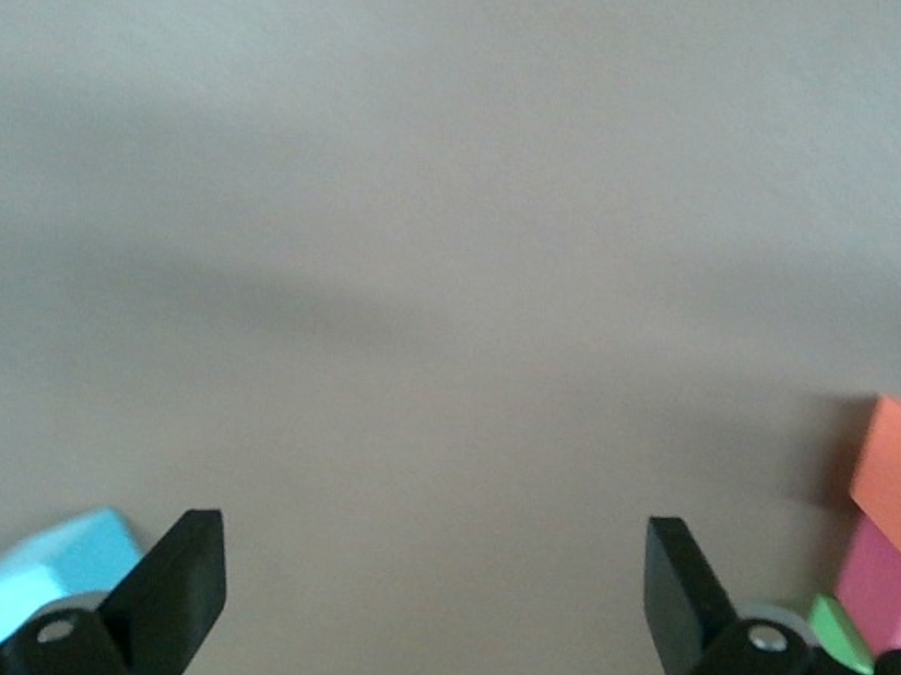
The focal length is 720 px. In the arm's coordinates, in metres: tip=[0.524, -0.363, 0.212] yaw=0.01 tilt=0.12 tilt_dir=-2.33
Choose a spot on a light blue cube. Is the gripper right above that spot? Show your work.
Light blue cube: at (52, 572)
Where the gripper would land: (495, 328)
Gap right in the picture ≈ -0.229 m
Gap up in the picture ≈ -0.118 m
Picture right, in the arm's axes = (cos(yaw), sin(yaw)) = (cos(0.01), sin(0.01)) = (1.000, 0.010)
Picture up, in the arm's axes = (-sin(yaw), cos(yaw)) = (-0.010, 1.000)
Move = gap right * picture right + gap up * picture up = -0.229 * (1.000, 0.010) + (-0.118) * (-0.010, 1.000) = (-0.228, -0.120) m
Goal = tip + move = (0.524, -0.363) + (-0.228, -0.120) = (0.296, -0.483) m
Length of the move = sqrt((-0.228)^2 + (-0.120)^2) = 0.258 m
Lined up (within 0.02 m)? 0.258 >= 0.02, so no
